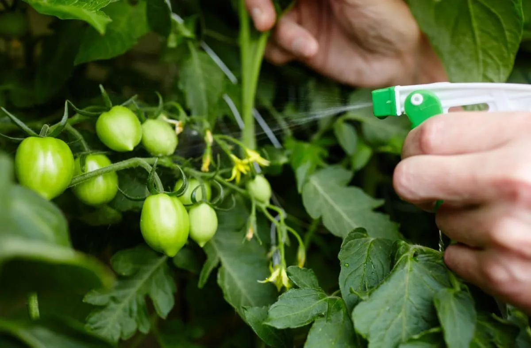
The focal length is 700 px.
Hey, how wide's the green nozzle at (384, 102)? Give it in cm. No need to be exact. 2 cm
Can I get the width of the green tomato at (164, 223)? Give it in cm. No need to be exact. 3 cm
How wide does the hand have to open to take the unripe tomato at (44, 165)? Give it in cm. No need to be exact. 4 cm
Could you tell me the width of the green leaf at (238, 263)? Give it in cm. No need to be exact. 5 cm
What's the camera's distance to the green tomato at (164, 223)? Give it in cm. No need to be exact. 42 cm
